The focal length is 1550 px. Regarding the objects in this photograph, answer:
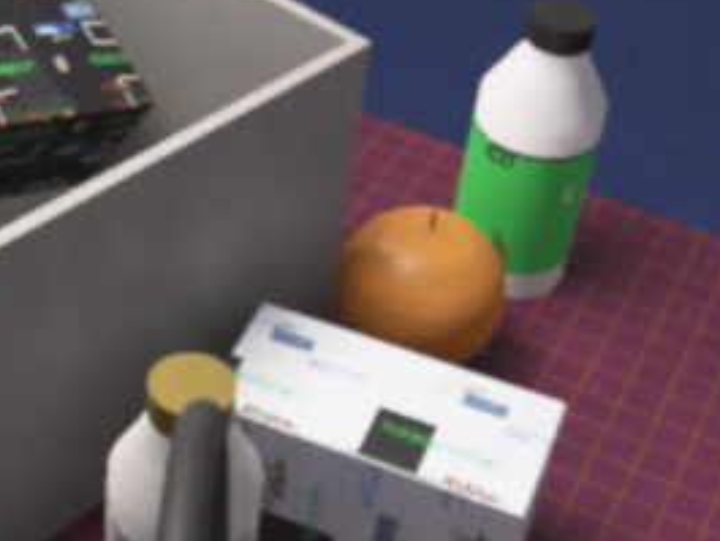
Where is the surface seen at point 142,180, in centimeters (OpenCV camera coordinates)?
(-7.8, -3.2, 55.9)

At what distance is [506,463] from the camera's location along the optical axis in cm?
60.4

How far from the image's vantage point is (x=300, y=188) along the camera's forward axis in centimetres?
65.1

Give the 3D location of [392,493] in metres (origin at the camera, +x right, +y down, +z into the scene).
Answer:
(0.012, 0.085, 0.602)

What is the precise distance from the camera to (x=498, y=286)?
71.3 cm

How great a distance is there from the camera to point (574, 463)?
0.710 metres

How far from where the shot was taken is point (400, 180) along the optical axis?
854mm

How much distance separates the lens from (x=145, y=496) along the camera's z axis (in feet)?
1.717

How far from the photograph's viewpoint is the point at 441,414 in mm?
619

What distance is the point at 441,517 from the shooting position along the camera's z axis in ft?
1.971

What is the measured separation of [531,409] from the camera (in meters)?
0.629
